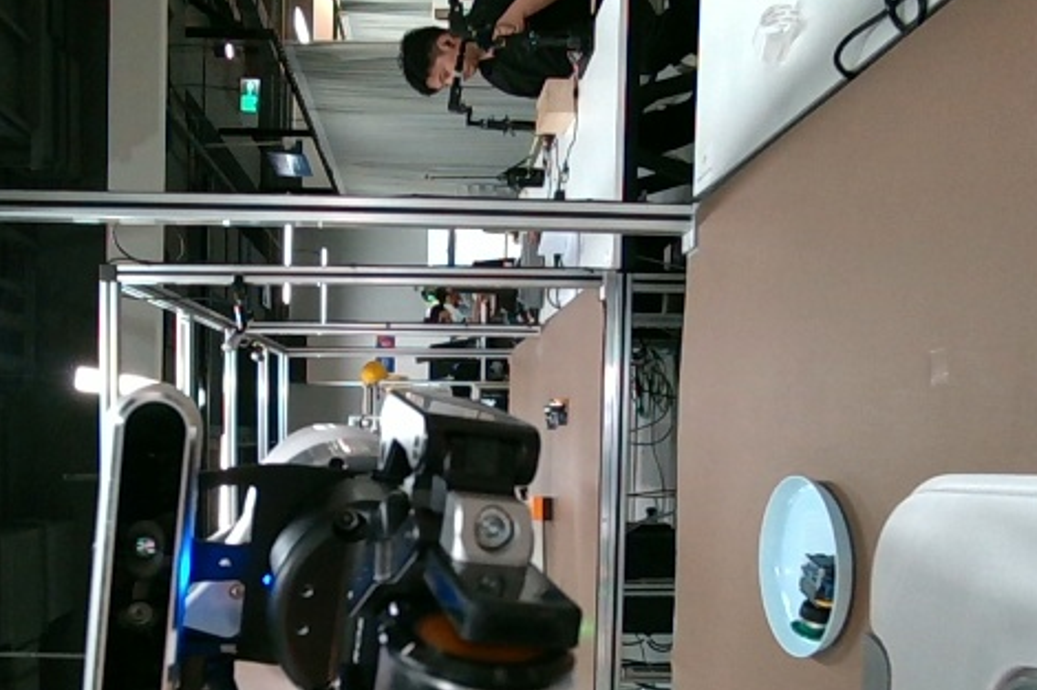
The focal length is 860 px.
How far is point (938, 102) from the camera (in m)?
0.679
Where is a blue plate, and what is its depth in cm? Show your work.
Position in the image: (806, 569)
Edge pixels: (806, 477), (806, 658)
Apparent size = 658 − 477 = 181 px
Physical size ≈ 18.2 cm
Distance from the camera = focal length × physical size / apparent size = 860 × 18.2 / 181 = 86.5 cm
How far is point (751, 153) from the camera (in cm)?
108.6
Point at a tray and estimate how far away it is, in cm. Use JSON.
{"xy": [1031, 658], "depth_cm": 33.3}
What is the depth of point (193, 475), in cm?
26.1
